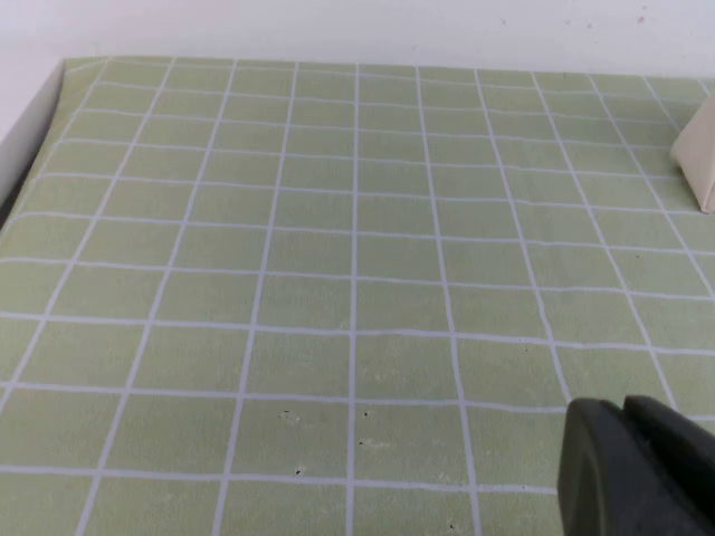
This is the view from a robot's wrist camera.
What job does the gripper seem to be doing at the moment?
No clear task is visible, as the gripper is just over a mostly empty gridded surface.
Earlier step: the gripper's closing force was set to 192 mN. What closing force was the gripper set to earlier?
It was set to 192 mN.
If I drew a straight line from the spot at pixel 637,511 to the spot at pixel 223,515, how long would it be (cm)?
20.4 centimetres
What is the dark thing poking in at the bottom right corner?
It looks like part of the gripper, probably its dark fingers.
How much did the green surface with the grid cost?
Can't tell from the photo.
